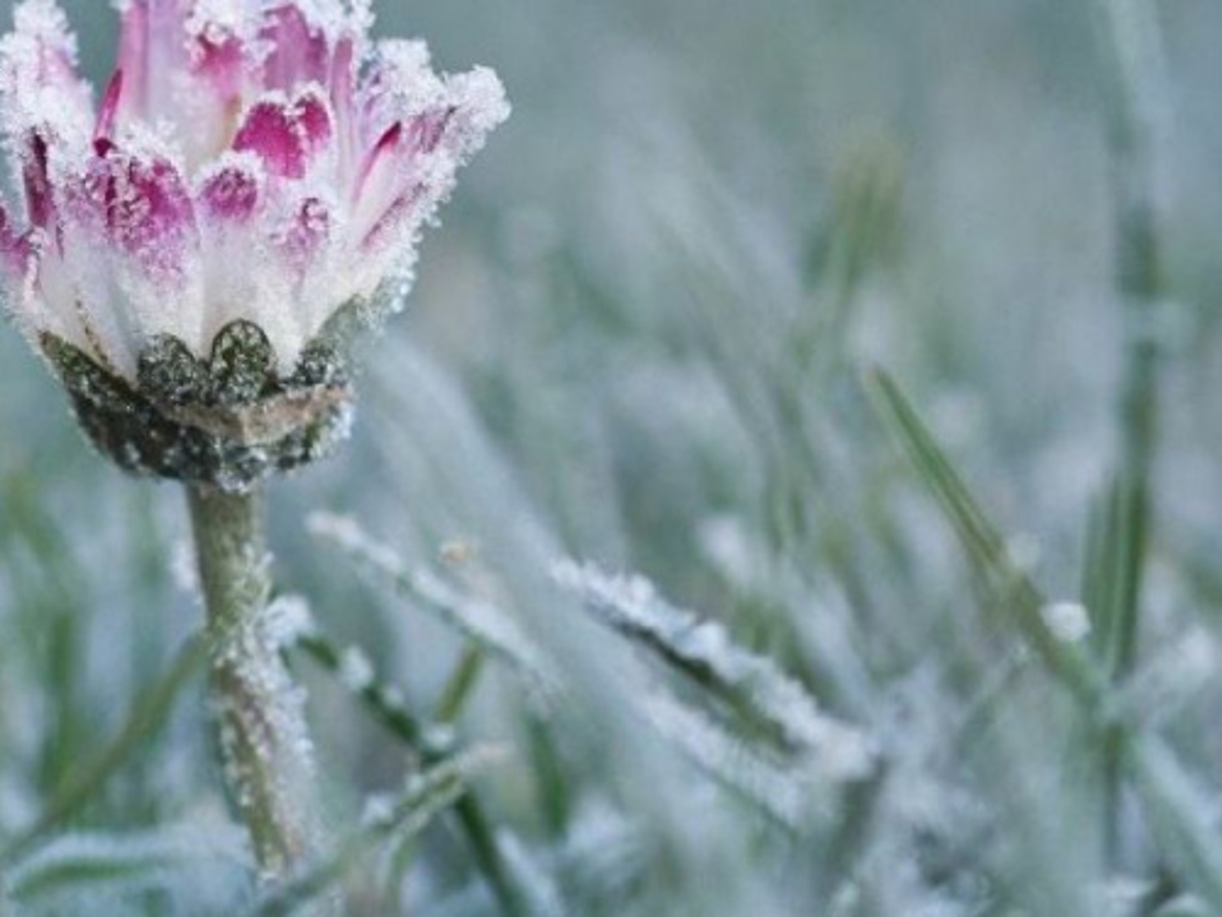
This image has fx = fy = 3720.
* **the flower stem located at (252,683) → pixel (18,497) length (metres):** 0.04
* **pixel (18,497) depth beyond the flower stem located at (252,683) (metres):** 0.03
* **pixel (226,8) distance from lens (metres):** 0.10
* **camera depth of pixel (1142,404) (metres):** 0.12
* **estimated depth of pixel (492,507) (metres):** 0.09
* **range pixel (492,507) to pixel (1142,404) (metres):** 0.03
